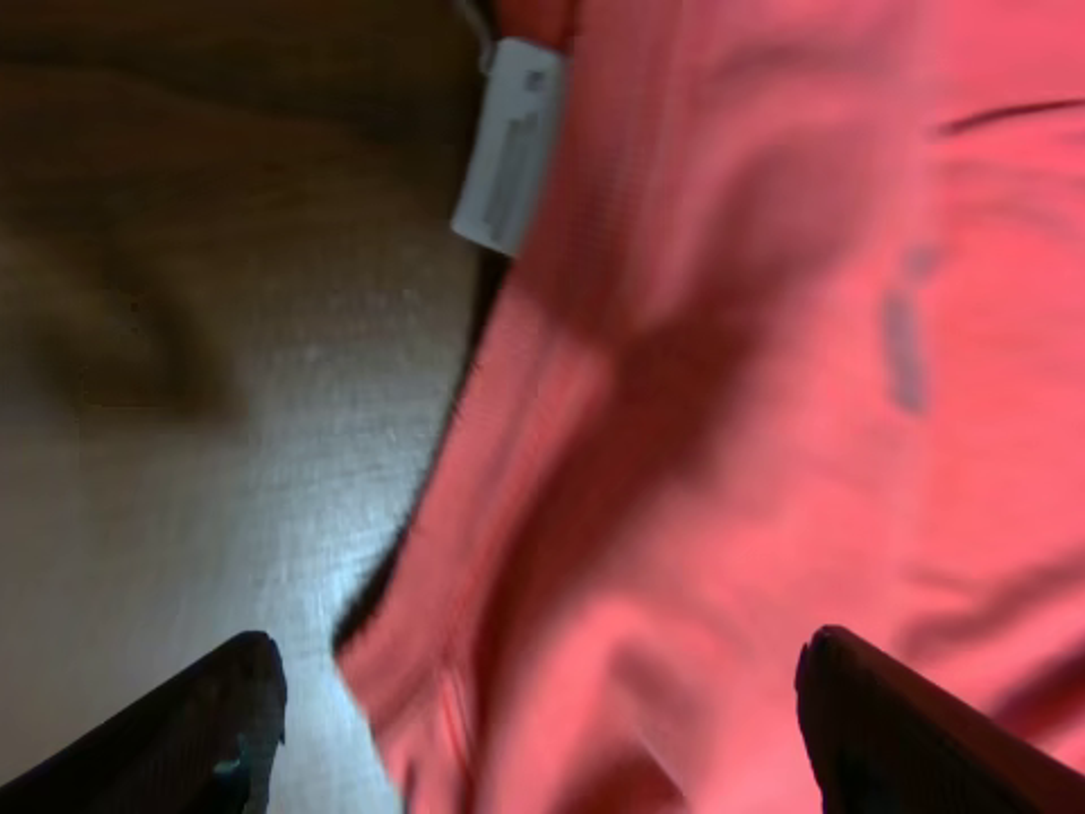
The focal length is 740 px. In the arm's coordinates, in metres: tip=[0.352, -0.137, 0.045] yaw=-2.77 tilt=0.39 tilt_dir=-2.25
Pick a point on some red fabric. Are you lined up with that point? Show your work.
Red fabric: pixel (862, 396)
Where the gripper would land: (452, 520)
Error right in the image ≈ 0.094 m
Error up in the image ≈ 0.017 m
Image right, in the arm's axes = (cos(yaw), sin(yaw)) = (cos(-2.77), sin(-2.77)) = (-0.932, -0.363)
Image up, in the arm's axes = (-sin(yaw), cos(yaw)) = (0.363, -0.932)
Move = error right × image right + error up × image up = 0.094 × (-0.932, -0.363) + 0.017 × (0.363, -0.932) = (-0.081, -0.050) m
Goal = tip + move = (0.352, -0.137) + (-0.081, -0.050) = (0.271, -0.187) m
Length of the move = √((-0.081)² + (-0.050)²) = 0.095 m
Lined up (within 0.02 m)? 0.095 ≥ 0.02, so no
